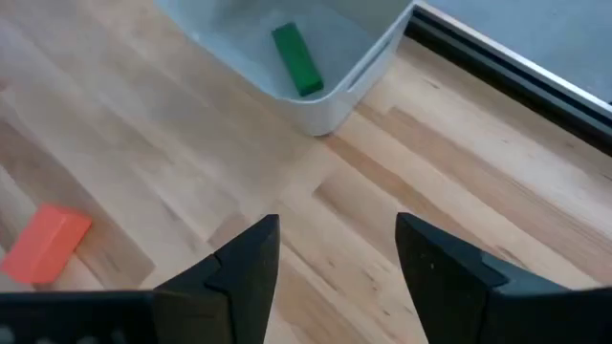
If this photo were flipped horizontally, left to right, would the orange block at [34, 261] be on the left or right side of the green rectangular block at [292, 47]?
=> right
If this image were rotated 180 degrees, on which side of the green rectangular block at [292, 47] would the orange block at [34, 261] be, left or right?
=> right
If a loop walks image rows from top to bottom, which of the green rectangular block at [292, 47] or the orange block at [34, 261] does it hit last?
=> the orange block
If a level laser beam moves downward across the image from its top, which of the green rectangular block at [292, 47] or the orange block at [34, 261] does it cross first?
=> the green rectangular block
